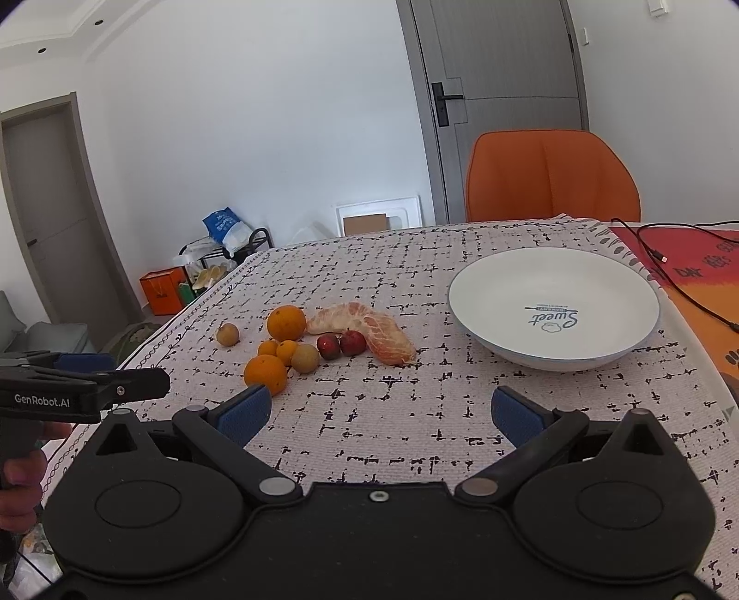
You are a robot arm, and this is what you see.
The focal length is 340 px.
Query: Between the white bowl at (x=554, y=304) and the spot at (x=662, y=399), which is further from where the shot was taken?
Result: The white bowl at (x=554, y=304)
Query: How far into the scene is the lone brown fruit at (x=228, y=333), counting from the camera (cm)?
Result: Around 37.2 cm
Query: Depth-wise, which is further back, the spot at (x=329, y=95) or the spot at (x=98, y=175)?
Result: The spot at (x=98, y=175)
Query: Tell me the distance from the viewpoint to the spot at (x=609, y=165). Give it in cm.
Result: Around 68.6 cm
Query: What's the distance from my viewpoint to the spot at (x=442, y=62) (cm)?
Result: Around 137.6 cm
Query: Identify whichever of the spot at (x=534, y=539) and the spot at (x=396, y=152) lies farther from the camera.
Result: The spot at (x=396, y=152)
